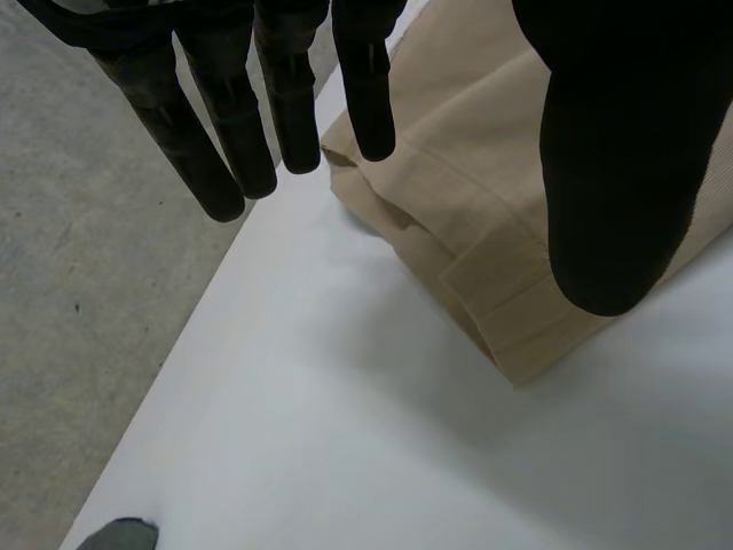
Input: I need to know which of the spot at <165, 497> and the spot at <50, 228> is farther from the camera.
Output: The spot at <50, 228>.
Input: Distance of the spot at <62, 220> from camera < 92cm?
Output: Yes.
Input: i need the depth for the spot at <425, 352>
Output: 19.7cm.
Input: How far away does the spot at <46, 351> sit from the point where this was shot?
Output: 42.5cm.
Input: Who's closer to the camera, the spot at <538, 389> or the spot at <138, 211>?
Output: The spot at <538, 389>.
